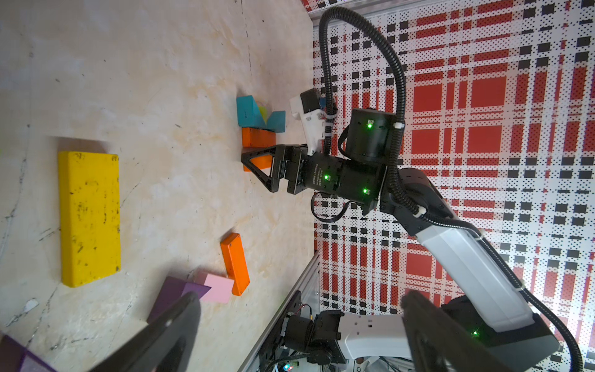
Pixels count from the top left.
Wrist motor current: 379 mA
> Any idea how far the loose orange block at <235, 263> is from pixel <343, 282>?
~0.553 meters
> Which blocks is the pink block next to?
The pink block is next to a purple block and an orange block.
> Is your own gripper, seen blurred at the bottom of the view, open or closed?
Your gripper is open, with its fingers spread apart.
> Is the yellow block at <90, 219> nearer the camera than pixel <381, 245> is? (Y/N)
Y
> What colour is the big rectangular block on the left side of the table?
The big rectangular block on the left is yellow.
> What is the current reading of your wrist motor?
379 mA
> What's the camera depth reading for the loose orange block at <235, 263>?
~0.304 meters
